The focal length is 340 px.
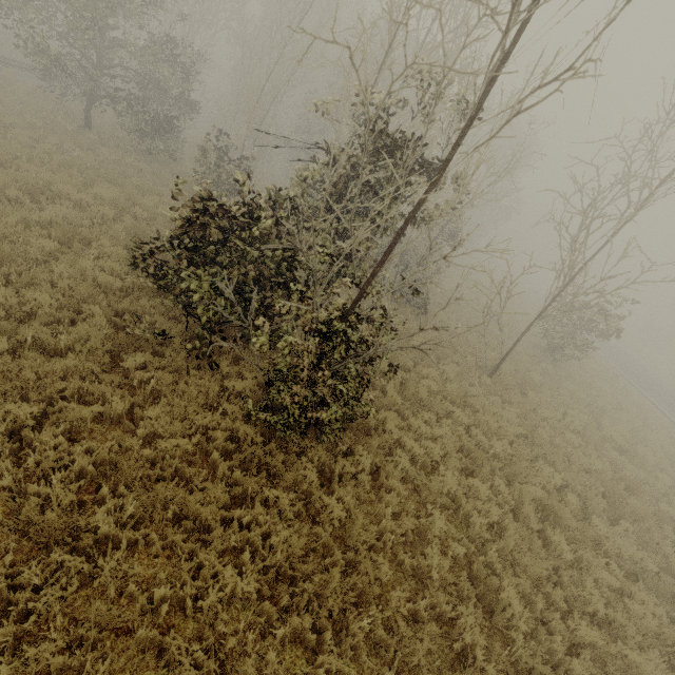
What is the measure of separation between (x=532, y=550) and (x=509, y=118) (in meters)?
7.70

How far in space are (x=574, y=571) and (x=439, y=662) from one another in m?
3.90

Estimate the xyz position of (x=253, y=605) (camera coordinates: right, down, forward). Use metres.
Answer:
(-1.09, 3.49, 4.38)

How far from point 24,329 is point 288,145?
24.5 m

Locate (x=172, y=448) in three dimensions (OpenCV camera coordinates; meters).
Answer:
(-2.78, 1.87, 5.68)

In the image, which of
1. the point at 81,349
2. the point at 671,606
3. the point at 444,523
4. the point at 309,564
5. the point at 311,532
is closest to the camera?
the point at 309,564

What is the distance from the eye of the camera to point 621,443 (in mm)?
13023

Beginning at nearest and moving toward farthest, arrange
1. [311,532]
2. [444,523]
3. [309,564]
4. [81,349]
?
[309,564] → [311,532] → [81,349] → [444,523]

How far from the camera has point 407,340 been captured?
41.4 ft

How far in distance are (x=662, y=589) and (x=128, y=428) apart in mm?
11195

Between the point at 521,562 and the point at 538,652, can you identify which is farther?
the point at 521,562

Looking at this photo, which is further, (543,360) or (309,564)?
(543,360)

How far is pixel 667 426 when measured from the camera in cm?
1753

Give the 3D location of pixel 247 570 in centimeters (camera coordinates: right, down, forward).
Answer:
(-121, 311, 452)

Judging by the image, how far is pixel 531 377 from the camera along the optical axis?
14.4m

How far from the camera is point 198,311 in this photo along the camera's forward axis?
6.05 meters

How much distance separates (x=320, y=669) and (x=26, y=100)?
26.9 metres

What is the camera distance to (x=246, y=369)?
25.4ft

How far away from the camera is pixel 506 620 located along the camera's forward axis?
17.8 feet

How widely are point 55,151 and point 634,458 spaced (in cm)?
2511

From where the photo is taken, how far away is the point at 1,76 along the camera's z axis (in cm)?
1967

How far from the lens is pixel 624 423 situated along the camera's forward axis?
50.5 feet

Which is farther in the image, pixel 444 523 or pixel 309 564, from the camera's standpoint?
pixel 444 523
